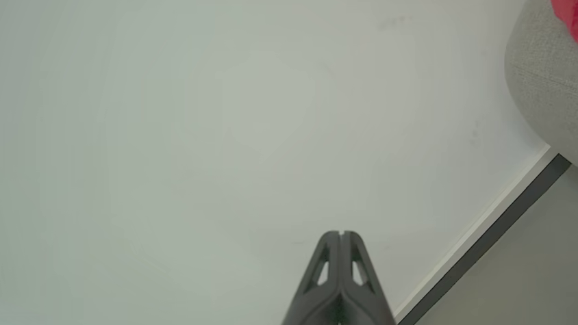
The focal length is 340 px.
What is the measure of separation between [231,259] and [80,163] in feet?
1.037

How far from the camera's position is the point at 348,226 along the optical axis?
656 mm

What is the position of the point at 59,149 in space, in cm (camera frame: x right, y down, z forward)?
(-38.9, -1.8, 64.1)

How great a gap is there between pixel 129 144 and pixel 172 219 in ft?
0.510

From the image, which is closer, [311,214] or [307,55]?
[307,55]

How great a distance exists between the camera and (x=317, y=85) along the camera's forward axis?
0.556 m

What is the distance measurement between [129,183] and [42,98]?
178mm

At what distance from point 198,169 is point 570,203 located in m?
0.671

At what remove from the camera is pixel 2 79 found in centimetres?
59.4

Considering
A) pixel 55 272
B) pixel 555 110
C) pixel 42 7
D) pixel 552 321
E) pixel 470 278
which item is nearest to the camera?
pixel 555 110

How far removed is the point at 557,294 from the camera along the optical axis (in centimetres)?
45.6

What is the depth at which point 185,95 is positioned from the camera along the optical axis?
1.917 ft

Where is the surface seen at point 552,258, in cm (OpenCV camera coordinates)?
(45.8, 16.1, 49.9)

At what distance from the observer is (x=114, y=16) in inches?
21.53

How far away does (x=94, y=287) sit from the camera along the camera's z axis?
2.546 feet

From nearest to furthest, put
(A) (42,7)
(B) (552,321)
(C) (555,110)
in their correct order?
1. (C) (555,110)
2. (B) (552,321)
3. (A) (42,7)

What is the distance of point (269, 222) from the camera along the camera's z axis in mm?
667

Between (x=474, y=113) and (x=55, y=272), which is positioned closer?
(x=474, y=113)

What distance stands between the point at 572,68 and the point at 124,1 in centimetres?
55.6

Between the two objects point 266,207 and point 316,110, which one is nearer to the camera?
point 316,110

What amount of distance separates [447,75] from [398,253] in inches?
14.35

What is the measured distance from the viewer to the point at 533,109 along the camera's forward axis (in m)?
0.336

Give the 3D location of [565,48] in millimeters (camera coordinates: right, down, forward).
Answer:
(235, -101, 267)
